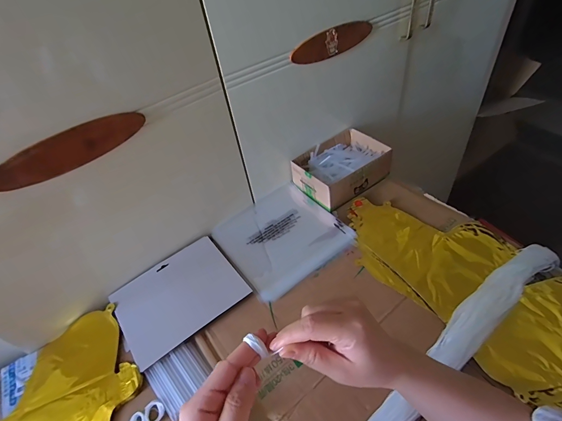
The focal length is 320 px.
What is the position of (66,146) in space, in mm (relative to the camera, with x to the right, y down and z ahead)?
(-274, -83, 419)

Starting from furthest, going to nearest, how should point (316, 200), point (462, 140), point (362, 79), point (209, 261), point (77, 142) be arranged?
point (462, 140), point (362, 79), point (316, 200), point (209, 261), point (77, 142)

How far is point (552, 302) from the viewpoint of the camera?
48.7 cm

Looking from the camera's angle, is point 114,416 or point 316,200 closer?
point 114,416

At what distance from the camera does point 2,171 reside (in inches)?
15.30

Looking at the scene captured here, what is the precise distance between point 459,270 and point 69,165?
2.005ft

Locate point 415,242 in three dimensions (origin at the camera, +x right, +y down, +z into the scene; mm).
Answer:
(248, 60, 580)

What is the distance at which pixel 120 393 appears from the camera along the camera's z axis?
45.9 centimetres

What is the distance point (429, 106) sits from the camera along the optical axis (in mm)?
1080

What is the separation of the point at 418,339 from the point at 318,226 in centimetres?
26.5

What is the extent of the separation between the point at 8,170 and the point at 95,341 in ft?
0.943

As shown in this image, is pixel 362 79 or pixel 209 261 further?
pixel 362 79

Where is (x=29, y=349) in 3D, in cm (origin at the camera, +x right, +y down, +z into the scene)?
(-40.6, 22.6, 53.7)

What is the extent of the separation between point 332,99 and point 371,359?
0.692 metres

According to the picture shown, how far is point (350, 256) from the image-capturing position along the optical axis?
58.2 cm

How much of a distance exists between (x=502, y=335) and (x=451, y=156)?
0.939m

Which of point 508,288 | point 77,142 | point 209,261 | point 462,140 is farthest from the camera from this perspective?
point 462,140

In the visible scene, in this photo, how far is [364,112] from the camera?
839 millimetres

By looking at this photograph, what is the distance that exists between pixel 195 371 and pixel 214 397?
0.867 ft

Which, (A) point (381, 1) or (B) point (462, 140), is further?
(B) point (462, 140)

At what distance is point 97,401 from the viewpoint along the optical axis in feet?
1.500

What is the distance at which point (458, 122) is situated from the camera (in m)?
1.145

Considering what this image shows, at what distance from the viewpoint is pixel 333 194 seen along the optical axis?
62.6 cm
